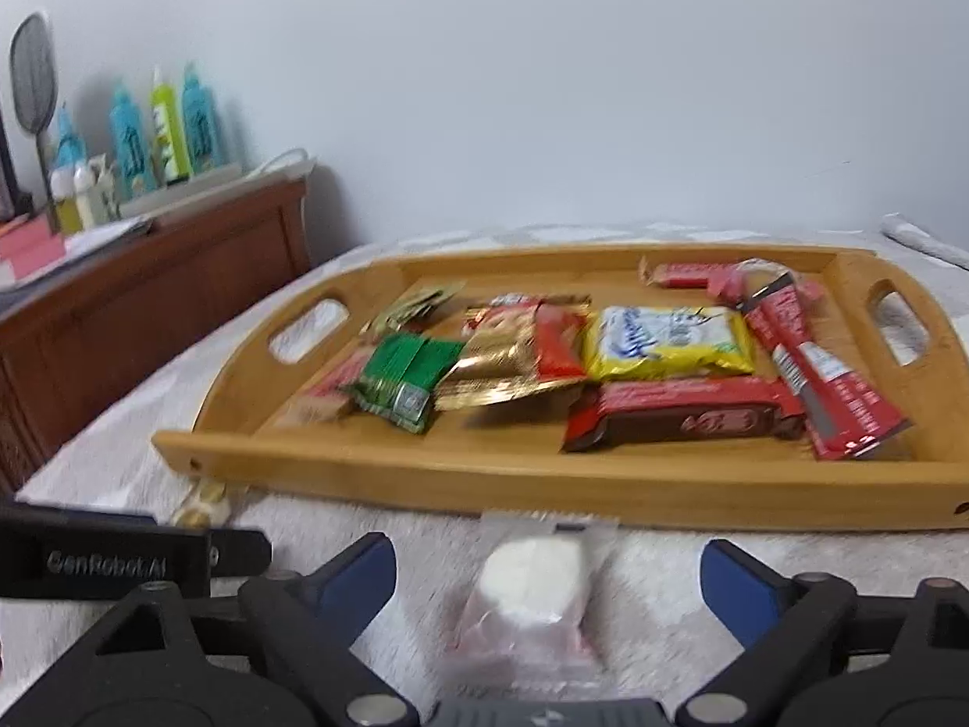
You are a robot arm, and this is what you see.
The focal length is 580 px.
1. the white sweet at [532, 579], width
33 millimetres
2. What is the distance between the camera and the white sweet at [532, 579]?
166 millimetres
